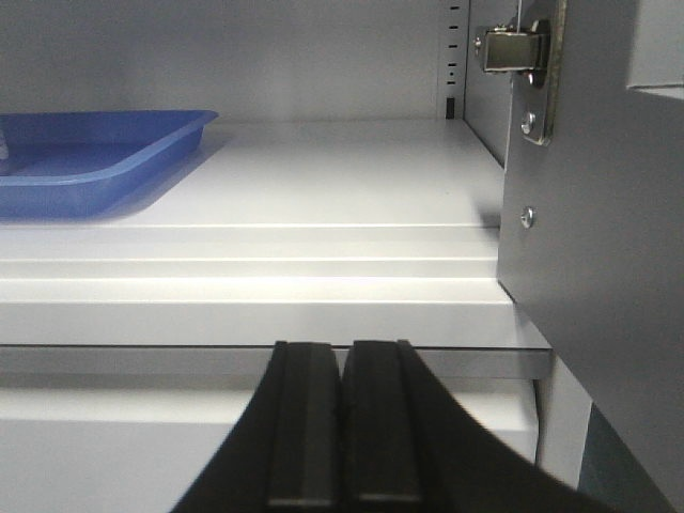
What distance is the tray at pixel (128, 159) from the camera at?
approx. 36.1 cm
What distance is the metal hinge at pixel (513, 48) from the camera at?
approx. 21.4 cm
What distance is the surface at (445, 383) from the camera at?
approx. 26.6 cm
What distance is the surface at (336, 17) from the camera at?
approx. 61.4 cm
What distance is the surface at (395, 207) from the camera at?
approx. 35.6 cm
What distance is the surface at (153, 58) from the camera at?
approx. 63.9 cm
